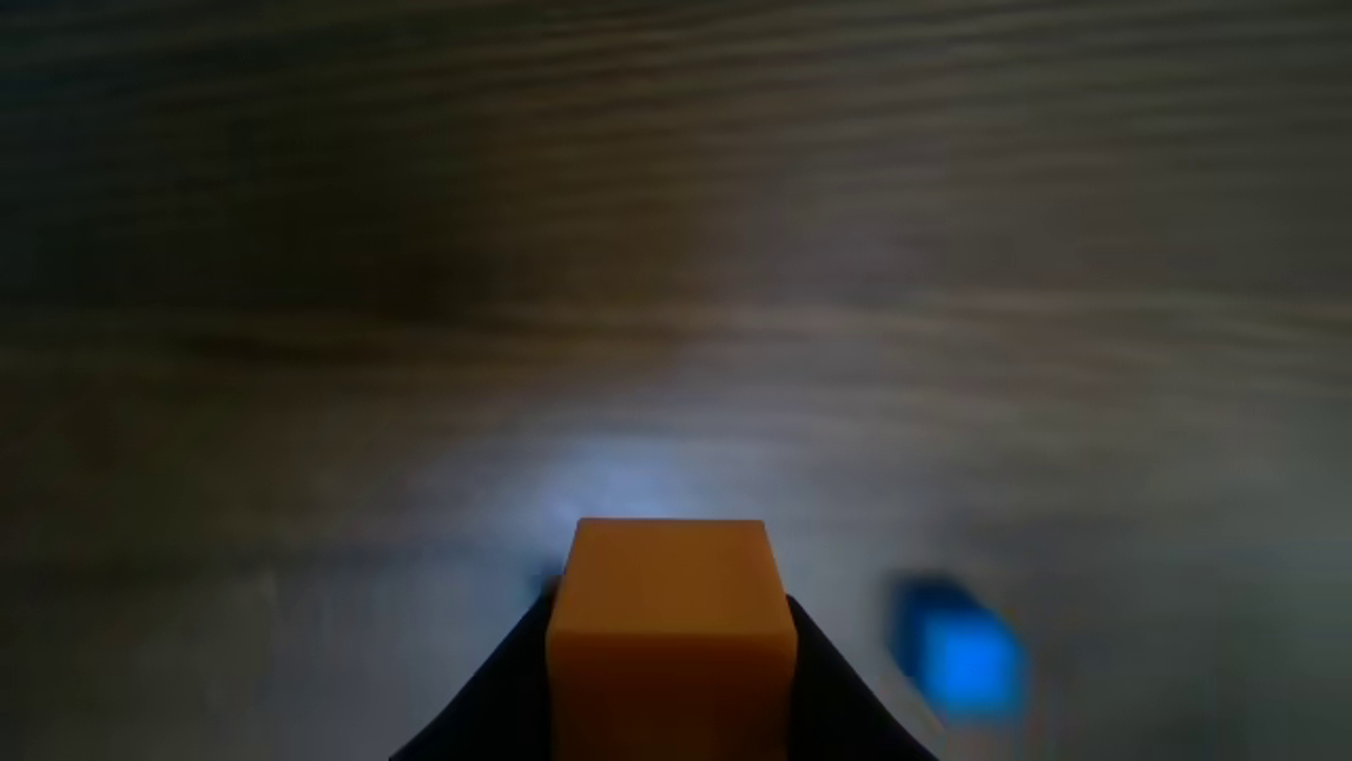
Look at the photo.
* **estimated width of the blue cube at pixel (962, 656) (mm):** 35
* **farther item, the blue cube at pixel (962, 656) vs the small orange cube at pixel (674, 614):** blue cube
